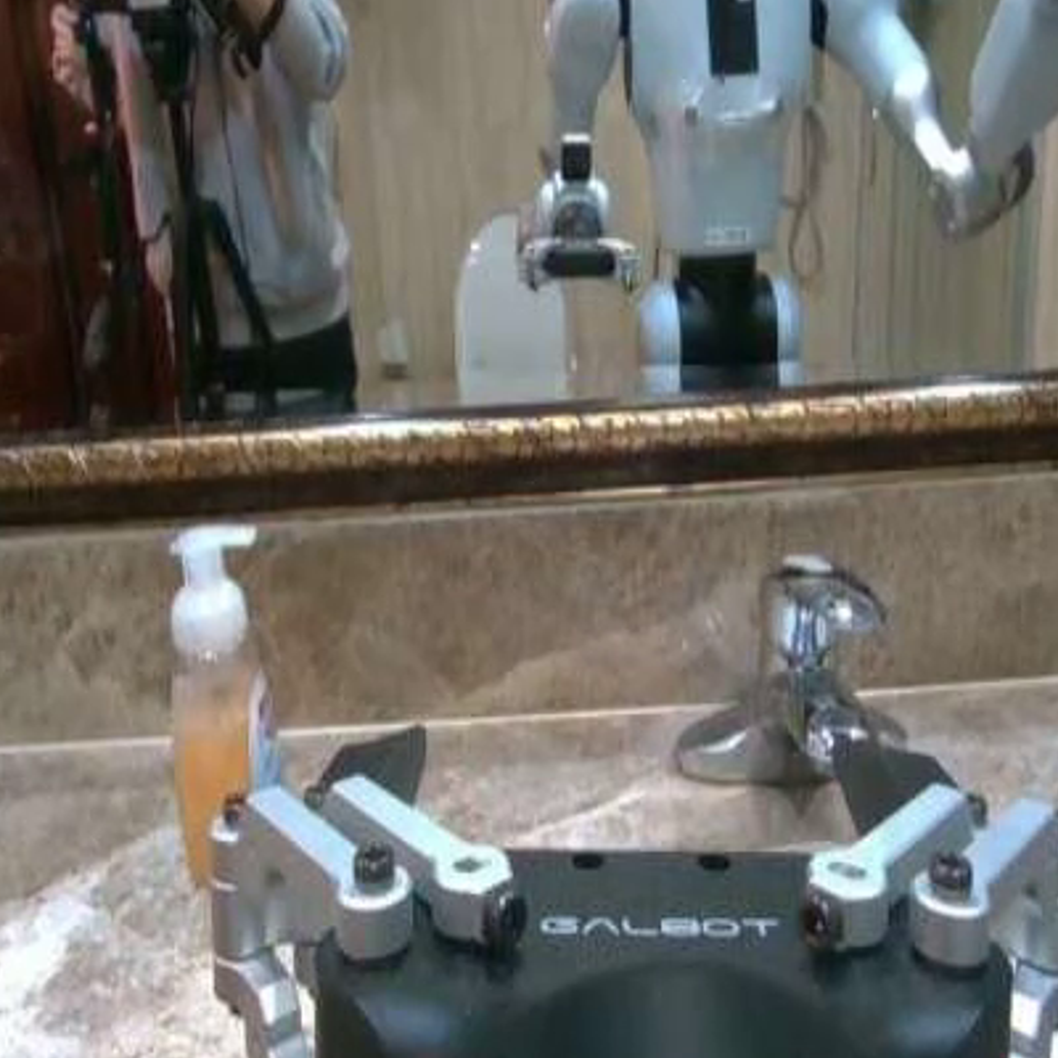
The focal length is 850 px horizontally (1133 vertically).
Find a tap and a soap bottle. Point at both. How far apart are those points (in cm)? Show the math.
Tap: at (797, 593), depth ≈ 44.0 cm
Soap bottle: at (226, 752), depth ≈ 45.4 cm
Gap across the image ≈ 30.8 cm
Depth gap = 45.4 - 44.0 = 1.4 cm
Straight-line distance = √(gap across the image² + depth gap²) = √(30.8² + 1.4²) = 30.8 cm
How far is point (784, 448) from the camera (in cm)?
53.3
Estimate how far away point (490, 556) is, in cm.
54.9
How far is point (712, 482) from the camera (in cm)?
54.1
